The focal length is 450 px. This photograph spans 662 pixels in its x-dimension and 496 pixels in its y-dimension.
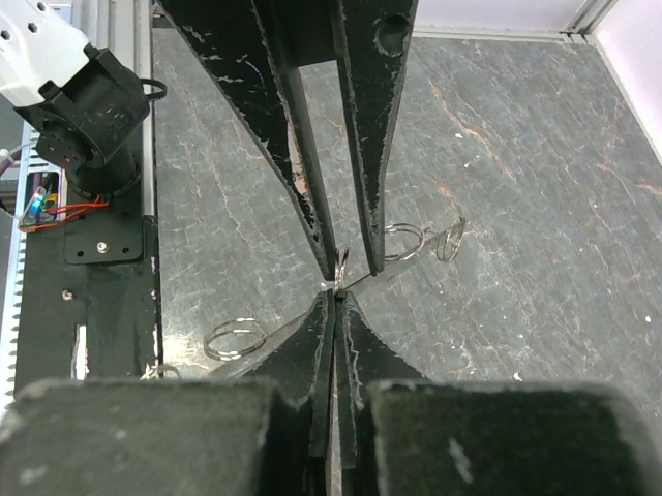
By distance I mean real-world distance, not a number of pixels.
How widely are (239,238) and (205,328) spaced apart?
0.10 meters

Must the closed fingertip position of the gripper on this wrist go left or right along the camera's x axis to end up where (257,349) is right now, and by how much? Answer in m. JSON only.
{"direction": "left", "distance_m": 0.072}

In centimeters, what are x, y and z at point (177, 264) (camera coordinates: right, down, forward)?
(-15.3, 1.6, 45.0)

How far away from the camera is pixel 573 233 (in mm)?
562

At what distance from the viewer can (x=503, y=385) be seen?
0.109 ft

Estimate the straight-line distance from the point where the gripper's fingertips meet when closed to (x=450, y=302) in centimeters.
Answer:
36.5

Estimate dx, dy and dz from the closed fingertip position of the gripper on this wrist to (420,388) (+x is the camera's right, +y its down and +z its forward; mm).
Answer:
(5, -7, -116)

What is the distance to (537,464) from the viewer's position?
0.097 feet

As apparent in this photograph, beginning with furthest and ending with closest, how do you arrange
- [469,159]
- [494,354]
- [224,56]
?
[469,159] → [494,354] → [224,56]

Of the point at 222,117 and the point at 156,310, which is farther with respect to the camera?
the point at 222,117

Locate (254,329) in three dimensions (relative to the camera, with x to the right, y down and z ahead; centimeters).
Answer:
(-7.4, 7.9, 43.7)

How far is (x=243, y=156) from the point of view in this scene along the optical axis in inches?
20.35

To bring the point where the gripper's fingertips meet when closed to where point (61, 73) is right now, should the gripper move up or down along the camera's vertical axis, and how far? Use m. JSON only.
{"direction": "up", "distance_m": 0.146}

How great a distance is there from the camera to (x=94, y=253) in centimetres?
42.8

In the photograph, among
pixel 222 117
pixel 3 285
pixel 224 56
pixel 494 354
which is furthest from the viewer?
pixel 222 117

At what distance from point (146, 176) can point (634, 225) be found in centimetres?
61.7

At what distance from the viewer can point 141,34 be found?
1.840 ft

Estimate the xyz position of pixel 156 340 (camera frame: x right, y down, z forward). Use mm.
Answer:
(-161, 85, 415)

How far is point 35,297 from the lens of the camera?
407mm

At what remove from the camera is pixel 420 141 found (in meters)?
0.58

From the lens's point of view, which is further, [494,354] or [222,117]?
[222,117]

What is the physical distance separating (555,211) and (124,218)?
51.3 cm

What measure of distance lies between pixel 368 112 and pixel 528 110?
0.62 m

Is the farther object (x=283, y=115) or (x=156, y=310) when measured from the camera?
(x=156, y=310)

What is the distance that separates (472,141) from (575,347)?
0.29 meters

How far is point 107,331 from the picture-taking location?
1.340 ft

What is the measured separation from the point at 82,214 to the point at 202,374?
19.8 centimetres
